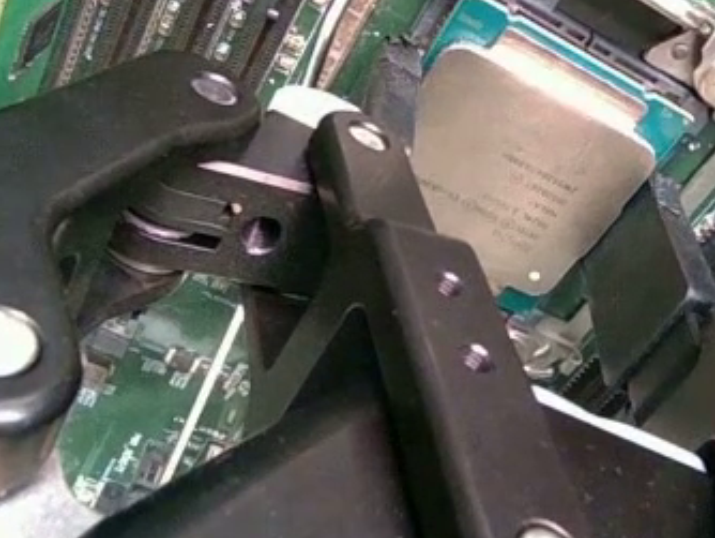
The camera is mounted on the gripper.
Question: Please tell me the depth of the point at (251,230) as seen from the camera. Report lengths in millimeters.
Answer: Around 109 mm

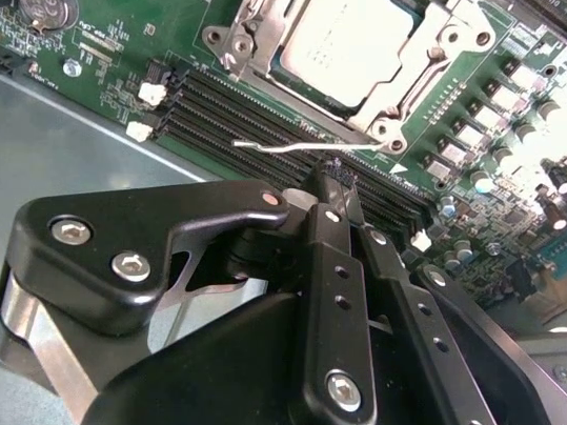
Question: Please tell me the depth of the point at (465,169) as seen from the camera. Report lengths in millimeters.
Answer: Around 196 mm

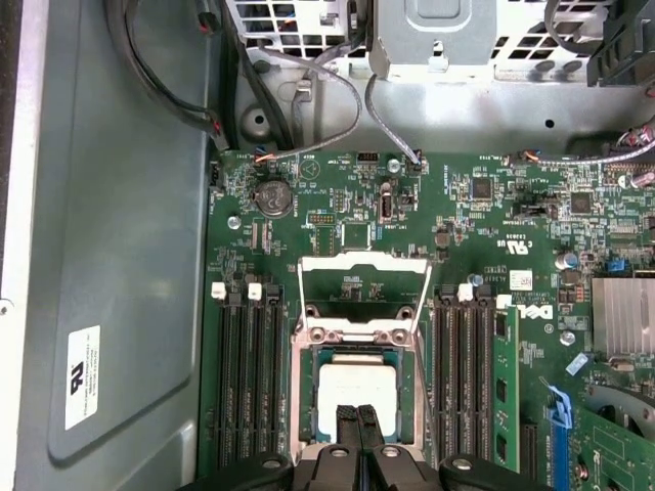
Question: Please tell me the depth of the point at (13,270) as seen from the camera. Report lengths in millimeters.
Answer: Around 103 mm

